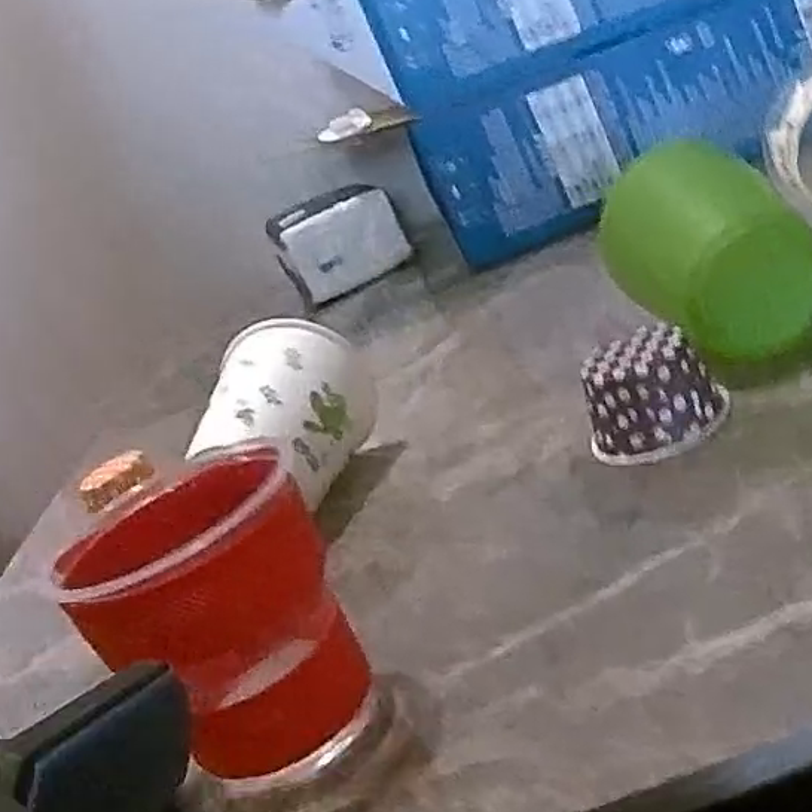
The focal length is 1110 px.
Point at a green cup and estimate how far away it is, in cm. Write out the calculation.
Location: (701, 240)
Endpoints: (667, 319), (770, 186)
Apparent size = √((770 - 667)² + (319 - 186)²) = 168 px
True size ≈ 6.0 cm
Depth = focal length · true size / apparent size = 1110 · 6.0 / 168 = 39.6 cm
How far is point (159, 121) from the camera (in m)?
0.881
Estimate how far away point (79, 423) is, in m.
0.955
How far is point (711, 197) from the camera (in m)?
0.388
